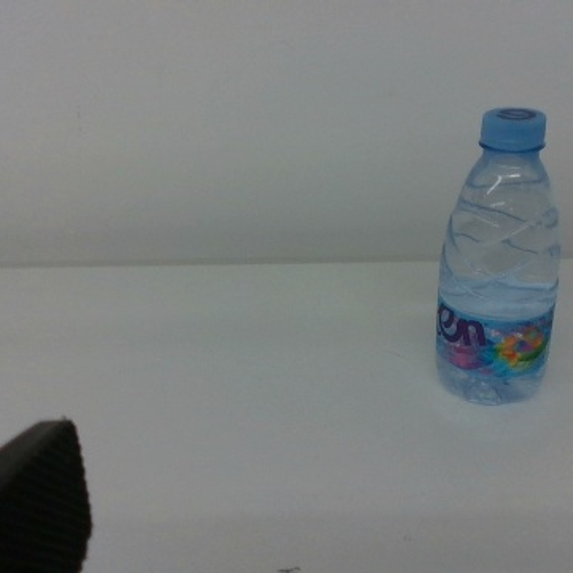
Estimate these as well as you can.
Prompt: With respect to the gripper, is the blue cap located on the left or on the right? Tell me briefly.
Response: Hmm, right.

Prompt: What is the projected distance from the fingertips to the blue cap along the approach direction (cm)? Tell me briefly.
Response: 26.2 cm along the approach axis.

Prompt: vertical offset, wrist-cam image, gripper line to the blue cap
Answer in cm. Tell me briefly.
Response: Move 2.5 cm up.

